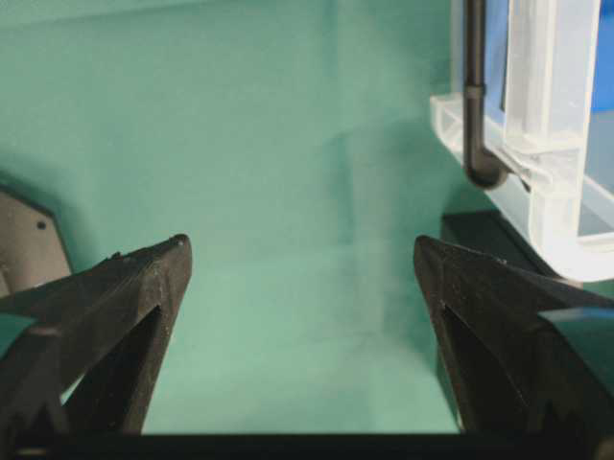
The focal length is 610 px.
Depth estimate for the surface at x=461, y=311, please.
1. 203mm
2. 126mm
2
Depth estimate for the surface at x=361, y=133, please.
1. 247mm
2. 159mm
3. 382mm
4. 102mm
3
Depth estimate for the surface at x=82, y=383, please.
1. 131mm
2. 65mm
1
